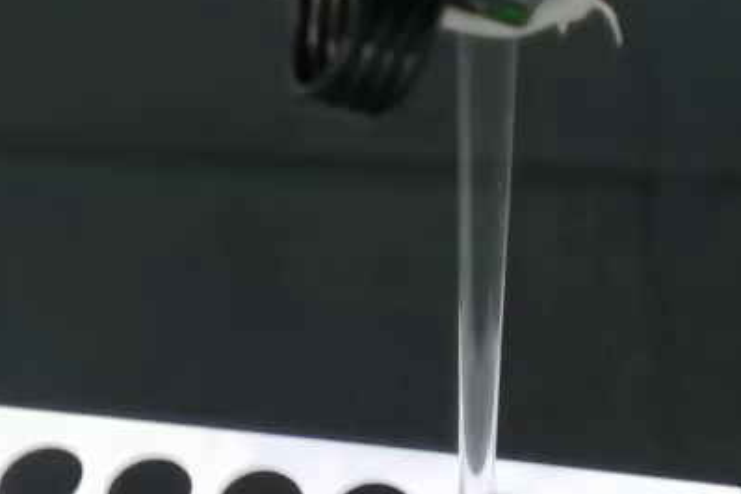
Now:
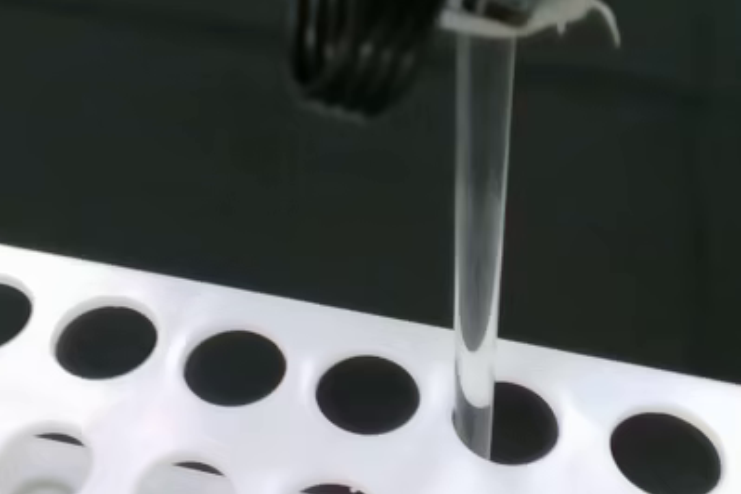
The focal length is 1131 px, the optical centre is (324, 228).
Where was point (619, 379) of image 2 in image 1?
[590, 485]
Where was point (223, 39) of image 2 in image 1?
[221, 169]
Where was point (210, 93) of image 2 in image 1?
[214, 222]
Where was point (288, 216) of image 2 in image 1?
[294, 333]
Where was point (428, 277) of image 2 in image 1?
[424, 380]
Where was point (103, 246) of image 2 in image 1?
[130, 377]
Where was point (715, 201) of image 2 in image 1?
[677, 283]
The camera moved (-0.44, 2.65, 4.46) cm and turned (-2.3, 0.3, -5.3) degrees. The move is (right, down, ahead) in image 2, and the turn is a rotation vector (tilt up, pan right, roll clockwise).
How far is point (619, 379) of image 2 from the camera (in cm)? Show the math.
Match in image 1: (590, 485)
Lens distortion: small
With the camera's turn undone = (590, 485) rotated by (2.3, -0.3, 5.3) degrees = (559, 460)
Parallax in y = 460 − 379 = 81 px
Pixels from centre = 460 − 228 = 232 px
Depth = (focal length × move down − pixels from centre × move ahead) ÷ parallax = (1131 × 2.65 − 232 × 4.46) ÷ 81 = (2997.15 − 1034.72) ÷ 81 = 1962.43 ÷ 81 = 24.2 cm
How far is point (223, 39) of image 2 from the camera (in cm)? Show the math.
Match in image 1: (221, 169)
Lens distortion: small
With the camera's turn undone = (221, 169) rotated by (2.3, -0.3, 5.3) degrees = (223, 114)
Parallax in y = 114 − 39 = 75 px
Pixels from centre = 114 − 228 = -114 px
Depth = (focal length × move down − pixels from centre × move ahead) ÷ parallax = (1131 × 2.65 − (-114) × 4.46) ÷ 75 = (2997.15 − (-508.44)) ÷ 75 = 3505.59 ÷ 75 = 46.7 cm
